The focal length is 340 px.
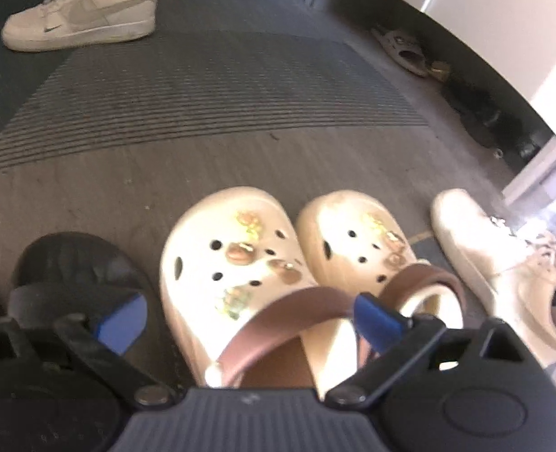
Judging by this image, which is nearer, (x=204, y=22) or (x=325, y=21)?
(x=204, y=22)

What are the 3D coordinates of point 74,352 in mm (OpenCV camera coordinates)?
(-51, 33, 70)

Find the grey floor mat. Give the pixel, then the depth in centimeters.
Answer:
(211, 100), 42.1 centimeters

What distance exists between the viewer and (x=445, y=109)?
69.2 cm

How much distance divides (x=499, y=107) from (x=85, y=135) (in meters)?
0.814

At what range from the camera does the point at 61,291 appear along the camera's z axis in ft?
0.577

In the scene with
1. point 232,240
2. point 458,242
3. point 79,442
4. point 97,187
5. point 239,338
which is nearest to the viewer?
point 79,442

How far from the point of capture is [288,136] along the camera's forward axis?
1.391 ft

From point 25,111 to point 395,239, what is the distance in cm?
44.2

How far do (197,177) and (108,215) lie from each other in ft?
0.331

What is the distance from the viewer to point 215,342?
0.184m

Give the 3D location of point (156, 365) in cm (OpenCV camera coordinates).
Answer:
(-8.8, 10.4, 22.1)

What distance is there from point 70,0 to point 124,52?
138 millimetres

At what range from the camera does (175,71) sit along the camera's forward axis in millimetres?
440

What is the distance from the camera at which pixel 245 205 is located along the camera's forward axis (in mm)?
246

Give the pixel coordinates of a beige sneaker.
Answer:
(85, 15)

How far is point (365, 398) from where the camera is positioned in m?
0.062

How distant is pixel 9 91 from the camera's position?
12.66 inches

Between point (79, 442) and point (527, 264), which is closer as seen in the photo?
point (79, 442)
